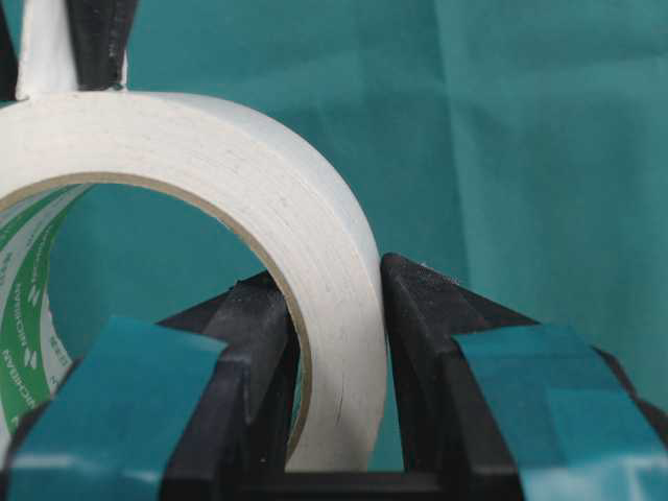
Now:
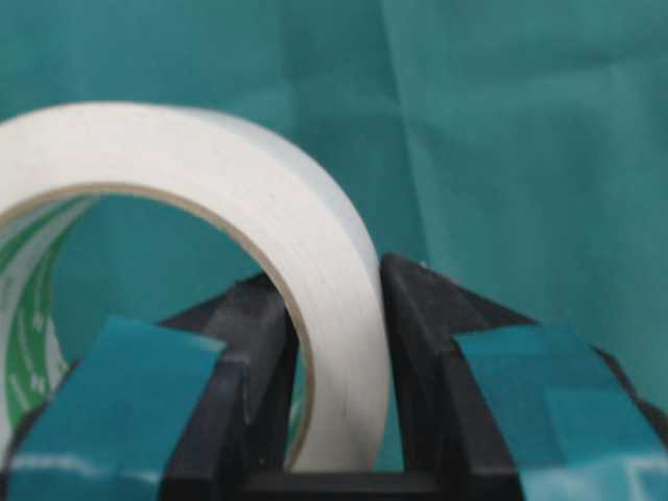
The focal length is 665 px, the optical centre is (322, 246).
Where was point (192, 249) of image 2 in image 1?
hidden
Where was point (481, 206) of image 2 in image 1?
[522, 192]
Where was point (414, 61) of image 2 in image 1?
[463, 41]
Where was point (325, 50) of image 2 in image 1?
[372, 25]
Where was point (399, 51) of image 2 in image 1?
[447, 30]
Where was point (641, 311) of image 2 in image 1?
out of view
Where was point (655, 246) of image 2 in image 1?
out of view
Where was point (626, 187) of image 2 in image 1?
out of view
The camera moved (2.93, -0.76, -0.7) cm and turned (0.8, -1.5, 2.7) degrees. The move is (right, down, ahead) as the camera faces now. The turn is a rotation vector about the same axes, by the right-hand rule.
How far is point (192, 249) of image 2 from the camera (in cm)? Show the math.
In image 1: hidden, so can't triangulate
Estimated depth ~ 36.7 cm
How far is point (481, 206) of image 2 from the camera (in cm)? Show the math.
In image 1: (522, 192)
Lens distortion: small
With the camera's turn undone = (522, 192) rotated by (-0.8, 1.5, -2.7) degrees = (538, 191)
Parallax in x = 538 - 481 = 57 px
Pixels from centre = 538 - 322 = 216 px
Depth = (focal length * move right - pixels from centre * move ahead) / parallax = (665 * 2.93 - 216 * (-0.7)) / 57 = (1948.45 - (-151.2)) / 57 = 2099.65 / 57 = 36.8 cm
